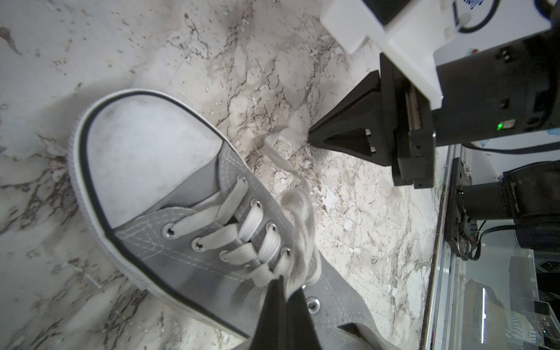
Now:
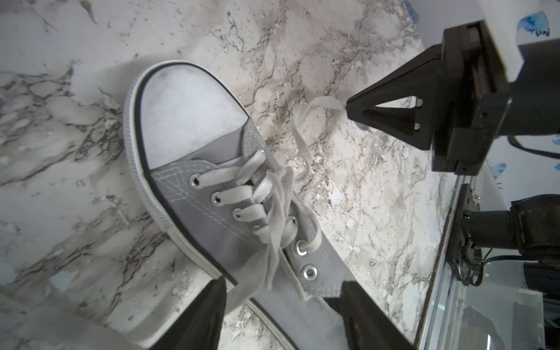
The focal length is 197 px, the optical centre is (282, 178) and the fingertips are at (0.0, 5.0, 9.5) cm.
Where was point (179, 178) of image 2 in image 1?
[149, 232]
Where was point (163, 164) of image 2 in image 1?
[127, 221]
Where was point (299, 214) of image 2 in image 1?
[294, 245]
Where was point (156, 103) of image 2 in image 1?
[105, 151]
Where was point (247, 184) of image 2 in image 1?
[231, 222]
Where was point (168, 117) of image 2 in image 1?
[123, 164]
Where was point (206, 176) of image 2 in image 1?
[181, 225]
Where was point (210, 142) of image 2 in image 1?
[180, 184]
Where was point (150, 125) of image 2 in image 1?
[103, 177]
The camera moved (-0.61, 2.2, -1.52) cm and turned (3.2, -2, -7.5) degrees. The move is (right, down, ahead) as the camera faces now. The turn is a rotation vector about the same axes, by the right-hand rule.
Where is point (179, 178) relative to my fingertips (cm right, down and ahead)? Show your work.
Same point in image 1: (149, 232)
Lens distortion: small
Without the rotation = (149, 232) rotated by (-3.2, 2, 7.5) degrees = (150, 225)
Disparity in y = 225 − 178 = 47 px
Pixels from centre = 225 − 178 = 47 px
Depth = (focal length × move down − pixels from centre × move ahead) / disparity = (197 × 2.2 − 47 × (-1.52)) / 47 = (433.4 − (-71.44)) / 47 = 504.84 / 47 = 10.7 cm
Right of the camera = (x − centre x) × depth / focal length = (179 − 282) × 10.7 / 197 = -5.6 cm
Down from the camera = (y − centre y) × depth / focal length = (178 − 178) × 10.7 / 197 = 0.0 cm
Offset = (right, down, depth) − fingertips = (-5.6, 0.0, 10.7) − (0.0, 5.0, 9.5) = (-5.6, -5.0, 1.2) cm
Would closing now pinch that exact spot? no
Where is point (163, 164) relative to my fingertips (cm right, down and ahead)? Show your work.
Same point in image 1: (127, 221)
Lens distortion: small
Without the rotation = (127, 221) rotated by (-3.2, 2, 7.5) degrees = (131, 211)
Disparity in y = 211 − 164 = 47 px
Pixels from centre = 211 − 178 = 33 px
Depth = (focal length × move down − pixels from centre × move ahead) / disparity = (197 × 2.2 − 33 × (-1.52)) / 47 = (433.4 − (-50.16)) / 47 = 483.56 / 47 = 10.3 cm
Right of the camera = (x − centre x) × depth / focal length = (163 − 282) × 10.3 / 197 = -6.2 cm
Down from the camera = (y − centre y) × depth / focal length = (164 − 178) × 10.3 / 197 = -0.7 cm
Offset = (right, down, depth) − fingertips = (-6.2, -0.7, 10.3) − (0.0, 5.0, 9.5) = (-6.2, -5.7, 0.8) cm
Would closing now pinch that exact spot? no
